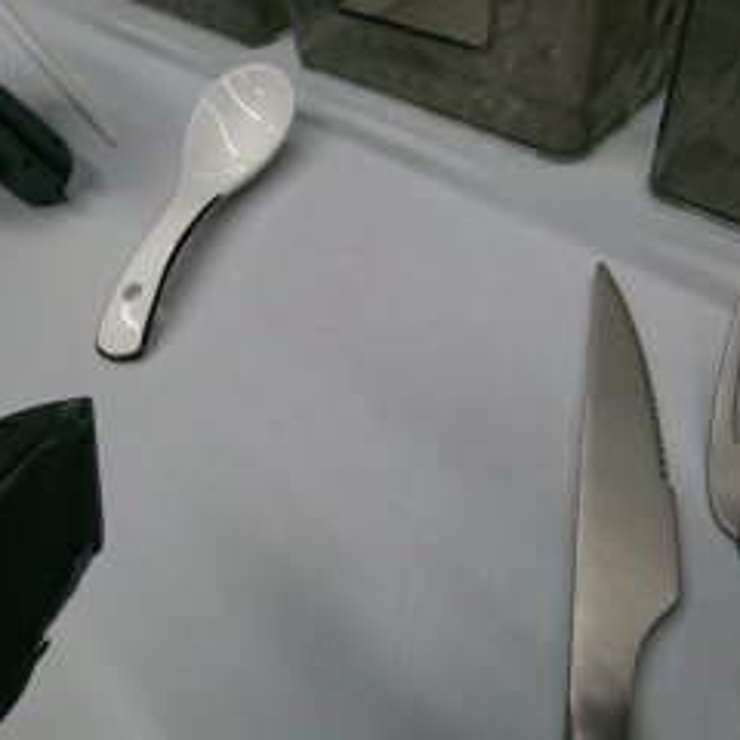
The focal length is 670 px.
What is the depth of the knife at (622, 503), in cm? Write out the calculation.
Physical span ≈ 2.0 cm
Edge pixels: (577, 502), (673, 506)
Span in pixels = √((673 - 577)² + (506 - 502)²) = 96 px
Distance = focal length × physical span / span in pixels = 670 × 2.0 / 96 = 14.0 cm
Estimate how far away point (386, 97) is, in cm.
27.5
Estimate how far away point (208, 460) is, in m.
0.174
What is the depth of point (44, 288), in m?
0.231
